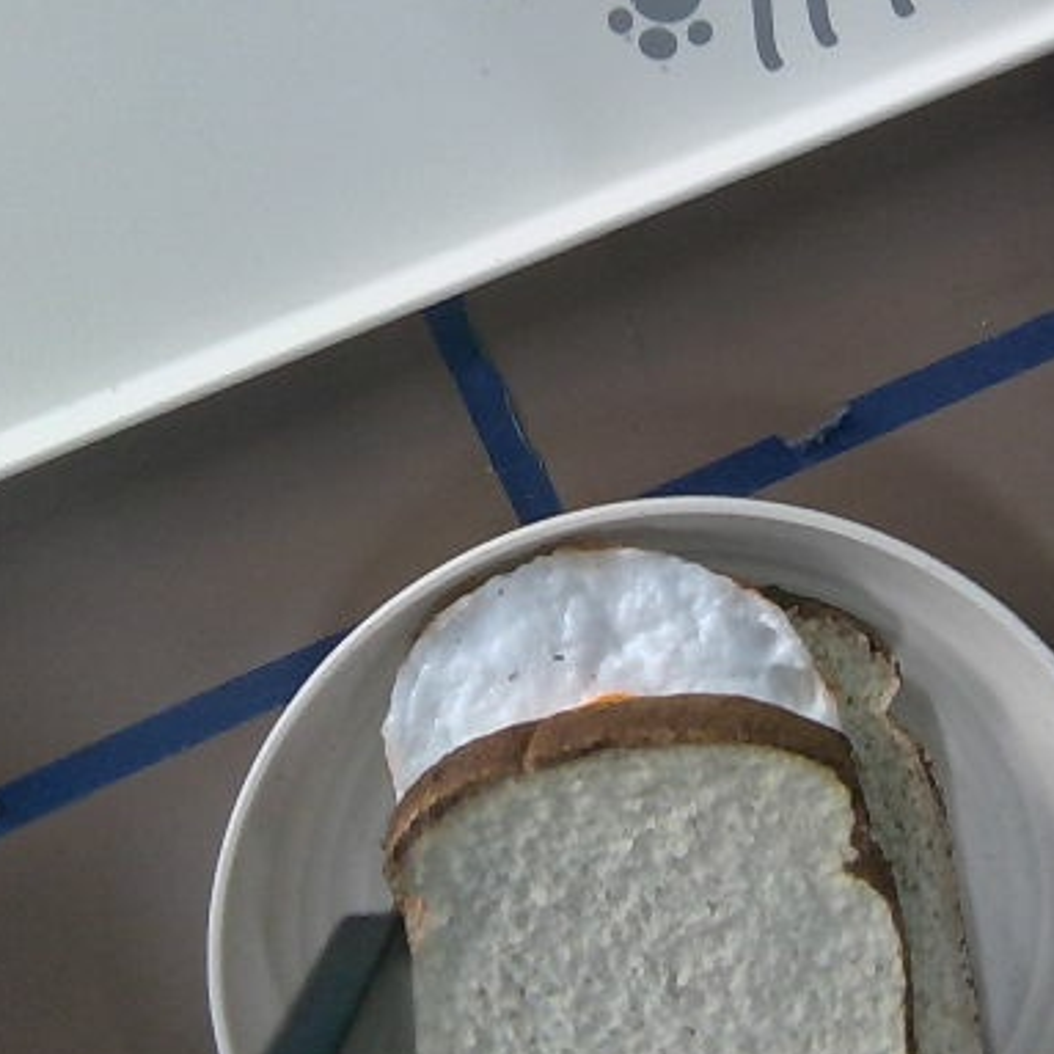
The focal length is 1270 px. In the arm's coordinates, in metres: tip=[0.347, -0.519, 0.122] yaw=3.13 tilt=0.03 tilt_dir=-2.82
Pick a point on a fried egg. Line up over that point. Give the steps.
Fried egg: pixel (582, 626)
Going straight down, the gripper lands at: (750, 766)
Gap right in the image ~ -0.031 m
Gap up in the image ~ 0.022 m
Image right, in the arm's axes = (cos(yaw), sin(yaw)) = (cos(3.13), sin(3.13)) = (-1.000, 0.012)
Image up, in the arm's axes = (-sin(yaw), cos(yaw)) = (-0.012, -1.000)
Move = gap right * image right + gap up * image up = -0.031 * (-1.000, 0.012) + 0.022 * (-0.012, -1.000) = (0.031, -0.022) m
Target = tip + move = (0.347, -0.519) + (0.031, -0.022) = (0.378, -0.541) m
Length of the move = sqrt(0.031**2 + (-0.022)**2) = 0.038 m
Already lined up (within 0.02 m)? 0.038 >= 0.02, so no
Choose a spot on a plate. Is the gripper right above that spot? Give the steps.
Plate: pixel (1038, 791)
Going straight down, the gripper lands at: (750, 766)
Gap right in the image ~ 0.065 m
Gap up in the image ~ -0.020 m
Image right, in the arm's axes = (cos(yaw), sin(yaw)) = (cos(3.13), sin(3.13)) = (-1.000, 0.012)
Image up, in the arm's axes = (-sin(yaw), cos(yaw)) = (-0.012, -1.000)
Move = gap right * image right + gap up * image up = 0.065 * (-1.000, 0.012) + (-0.020) * (-0.012, -1.000) = (-0.065, 0.021) m
Target = tip + move = (0.347, -0.519) + (-0.065, 0.021) = (0.282, -0.498) m
Length of the move = sqrt((-0.065)**2 + 0.021**2) = 0.068 m
Lined up (within 0.02 m)? 0.068 >= 0.02, so no
